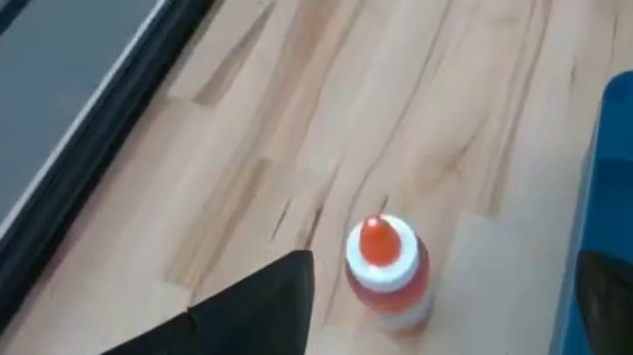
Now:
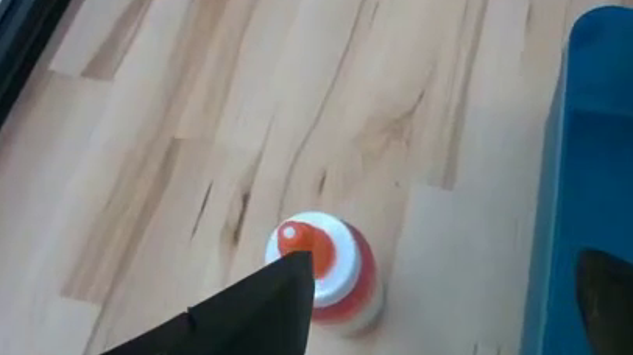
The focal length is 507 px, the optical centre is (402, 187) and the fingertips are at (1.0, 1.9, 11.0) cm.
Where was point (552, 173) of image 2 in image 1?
[582, 207]
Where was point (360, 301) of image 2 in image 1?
[414, 297]
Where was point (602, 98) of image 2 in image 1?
[632, 149]
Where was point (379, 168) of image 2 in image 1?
[433, 196]
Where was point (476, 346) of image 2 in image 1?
out of view
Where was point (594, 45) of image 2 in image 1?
[625, 104]
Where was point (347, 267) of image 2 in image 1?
[409, 261]
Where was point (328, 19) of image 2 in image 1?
[398, 68]
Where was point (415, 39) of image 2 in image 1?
[472, 89]
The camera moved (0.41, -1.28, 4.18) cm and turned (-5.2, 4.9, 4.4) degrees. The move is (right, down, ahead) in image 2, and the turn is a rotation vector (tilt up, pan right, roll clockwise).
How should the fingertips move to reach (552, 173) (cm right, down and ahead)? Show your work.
In image 1: (582, 207)
Lens distortion: small
Corrected for the turn = (582, 207) rotated by (5.2, -4.9, -4.4) degrees = (534, 149)
Disparity in y = 149 - 173 = -24 px
Pixels from centre = 149 - 187 = -38 px
Depth = (focal length · move down - pixels from centre · move ahead) / disparity = (507 · (-1.28) - (-38) · 4.18) / (-24) = (-648.96 - (-158.84)) / (-24) = -490.12 / (-24) = 20.4 cm
Right of the camera = (x - centre x) · depth / focal length = (552 - 402) · 20.4 / 507 = 6.0 cm
Down from the camera = (y - centre y) · depth / focal length = (173 - 187) · 20.4 / 507 = -0.6 cm
From the fingertips = (right, down, depth) - fingertips = (6.0, -0.6, 20.4) - (1.0, 1.9, 11.0) = (5.0, -2.5, 9.4) cm
Is that point where the fingertips would close? no
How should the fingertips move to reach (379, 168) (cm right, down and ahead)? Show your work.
In image 1: (433, 196)
Lens distortion: small
Corrected for the turn = (433, 196) rotated by (5.2, -4.9, -4.4) degrees = (388, 149)
Disparity in y = 149 - 168 = -19 px
Pixels from centre = 149 - 187 = -38 px
Depth = (focal length · move down - pixels from centre · move ahead) / disparity = (507 · (-1.28) - (-38) · 4.18) / (-19) = (-648.96 - (-158.84)) / (-19) = -490.12 / (-19) = 25.8 cm
Right of the camera = (x - centre x) · depth / focal length = (379 - 402) · 25.8 / 507 = -1.2 cm
Down from the camera = (y - centre y) · depth / focal length = (168 - 187) · 25.8 / 507 = -1.0 cm
From the fingertips = (right, down, depth) - fingertips = (-1.2, -1.0, 25.8) - (1.0, 1.9, 11.0) = (-2.2, -2.9, 14.8) cm
Is that point where the fingertips would close? no
